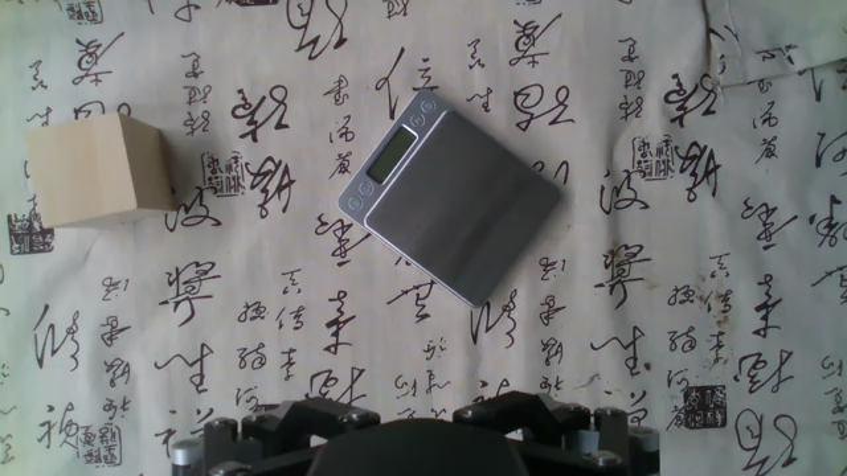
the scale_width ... 12.3 centimeters.
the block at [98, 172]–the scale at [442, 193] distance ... 21.4 centimeters.
